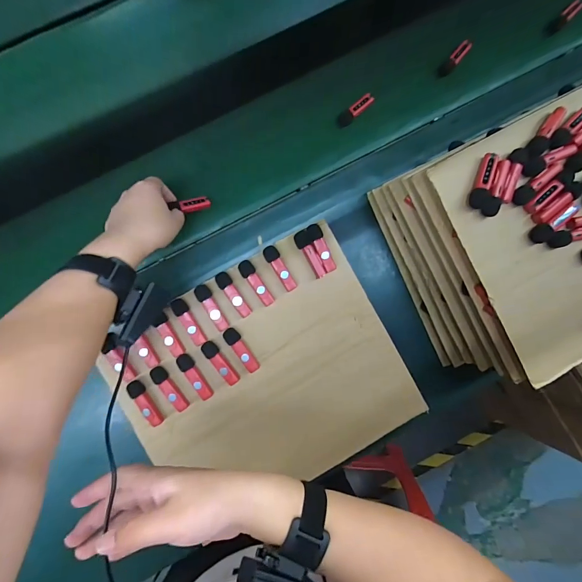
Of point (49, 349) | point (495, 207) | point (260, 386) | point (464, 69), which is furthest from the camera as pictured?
point (464, 69)

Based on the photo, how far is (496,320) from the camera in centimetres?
42.1

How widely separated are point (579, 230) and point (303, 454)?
43.6 centimetres

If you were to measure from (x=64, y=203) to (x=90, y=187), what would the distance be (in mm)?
53

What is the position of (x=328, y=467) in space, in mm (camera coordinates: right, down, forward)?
(49, 230, 450)

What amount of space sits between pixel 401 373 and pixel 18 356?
0.41m

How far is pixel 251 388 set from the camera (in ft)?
1.49

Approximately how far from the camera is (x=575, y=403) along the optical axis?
26.21 inches

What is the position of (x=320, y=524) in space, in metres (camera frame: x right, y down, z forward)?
(0.024, 0.193, 0.285)

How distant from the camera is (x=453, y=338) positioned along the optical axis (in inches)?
19.90

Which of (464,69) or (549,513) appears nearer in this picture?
(464,69)

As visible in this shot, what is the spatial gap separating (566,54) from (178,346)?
0.76 metres

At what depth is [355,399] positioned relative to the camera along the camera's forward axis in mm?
465

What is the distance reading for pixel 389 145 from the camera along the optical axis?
0.54 metres

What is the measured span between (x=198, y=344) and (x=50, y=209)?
0.33 m

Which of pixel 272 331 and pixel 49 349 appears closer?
pixel 49 349

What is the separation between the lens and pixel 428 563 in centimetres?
27.9

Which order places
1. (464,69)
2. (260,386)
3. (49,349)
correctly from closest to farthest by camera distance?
(49,349), (260,386), (464,69)

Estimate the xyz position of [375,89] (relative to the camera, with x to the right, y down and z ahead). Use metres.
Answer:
(0.131, -0.311, 0.531)

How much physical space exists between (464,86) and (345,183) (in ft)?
0.82

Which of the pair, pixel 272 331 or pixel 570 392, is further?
pixel 570 392

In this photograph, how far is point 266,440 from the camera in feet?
1.47

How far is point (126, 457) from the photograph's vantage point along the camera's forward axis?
523 mm
